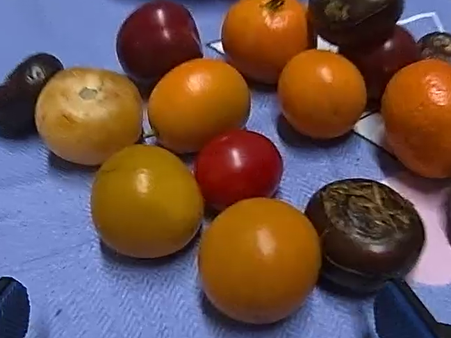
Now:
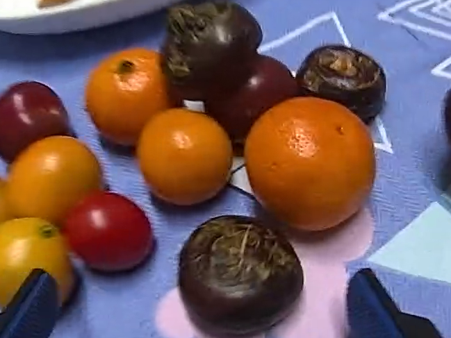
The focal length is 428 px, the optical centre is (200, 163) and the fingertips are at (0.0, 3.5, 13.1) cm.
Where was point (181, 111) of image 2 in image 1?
[328, 52]
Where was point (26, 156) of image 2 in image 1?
[172, 63]
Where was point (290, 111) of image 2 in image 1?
[430, 67]
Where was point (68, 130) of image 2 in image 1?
[201, 55]
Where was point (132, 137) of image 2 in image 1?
[272, 70]
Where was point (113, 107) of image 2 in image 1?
[259, 39]
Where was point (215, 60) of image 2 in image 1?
[367, 14]
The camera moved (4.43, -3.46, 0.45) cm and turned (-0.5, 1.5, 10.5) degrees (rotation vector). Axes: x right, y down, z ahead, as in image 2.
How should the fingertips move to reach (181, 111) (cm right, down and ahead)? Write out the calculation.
In image 1: (328, 52)
Lens distortion: significant, but it mostly cancels in the depth
Corrected for the turn = (328, 52) rotated by (0.5, -1.5, -10.5) degrees = (294, 28)
Shift in x = 294 - 181 = 113 px
Pixels from centre = 294 - 200 = 94 px
Depth = (focal length * move right - pixels from centre * move ahead) / shift = (428 * 4.43 - 94 * 0.45) / 113 = (1896.04 - 42.3) / 113 = 1853.74 / 113 = 16.4 cm
Right of the camera = (x - centre x) * depth / focal length = (181 - 200) * 16.4 / 428 = -0.7 cm
Down from the camera = (y - centre y) * depth / focal length = (111 - 163) * 16.4 / 428 = -2.0 cm
From the fingertips = (right, down, depth) - fingertips = (-0.7, -2.0, 16.4) - (0.0, 3.5, 13.1) = (-0.7, -5.5, 3.3) cm
If I closed now, would that point be between the fingertips? no
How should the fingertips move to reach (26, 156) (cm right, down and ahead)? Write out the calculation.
In image 1: (172, 63)
Lens distortion: too large to triangulate
Depth by eye ≈ 15.7 cm
Right of the camera ≈ -6.8 cm
Down from the camera ≈ -0.3 cm
From the fingertips = (right, down, depth) - fingertips = (-6.8, -0.3, 15.7) - (0.0, 3.5, 13.1) = (-6.8, -3.8, 2.6) cm
If I closed now, would that point be between the fingertips? no
